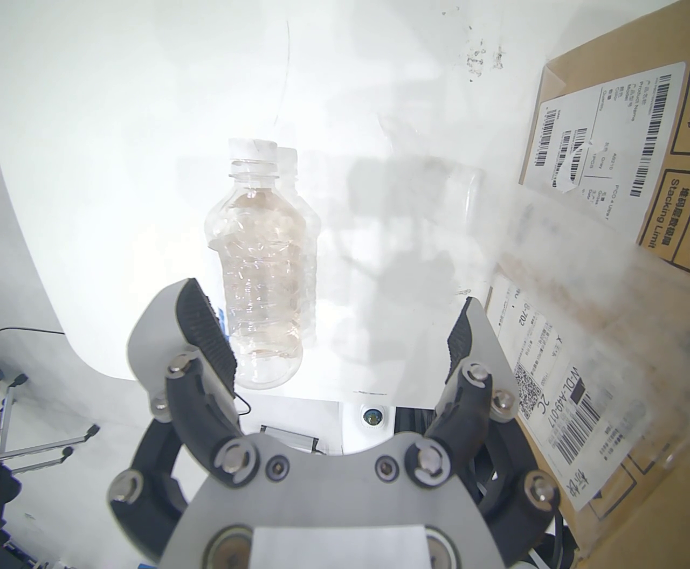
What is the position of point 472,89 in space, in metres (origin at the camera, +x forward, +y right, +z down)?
(0.163, 0.091, -0.132)

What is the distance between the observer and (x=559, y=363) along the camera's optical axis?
0.134 metres

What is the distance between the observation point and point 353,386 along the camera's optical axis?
0.930 feet

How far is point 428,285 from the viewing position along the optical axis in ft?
0.741

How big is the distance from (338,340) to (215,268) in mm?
135

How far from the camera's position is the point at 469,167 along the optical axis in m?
0.184

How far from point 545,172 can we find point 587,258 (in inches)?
2.66

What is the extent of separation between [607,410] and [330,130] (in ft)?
0.724

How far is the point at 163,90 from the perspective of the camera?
0.572 ft

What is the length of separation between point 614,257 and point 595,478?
0.329 feet

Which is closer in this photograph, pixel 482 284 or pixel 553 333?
pixel 553 333

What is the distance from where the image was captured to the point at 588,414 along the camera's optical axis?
0.369ft

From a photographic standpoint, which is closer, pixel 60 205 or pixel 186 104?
pixel 186 104

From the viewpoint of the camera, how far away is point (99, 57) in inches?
6.50

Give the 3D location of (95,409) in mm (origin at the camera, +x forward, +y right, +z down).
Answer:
(1238, -1242, 628)

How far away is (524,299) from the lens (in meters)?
0.171

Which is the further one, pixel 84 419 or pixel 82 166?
pixel 84 419
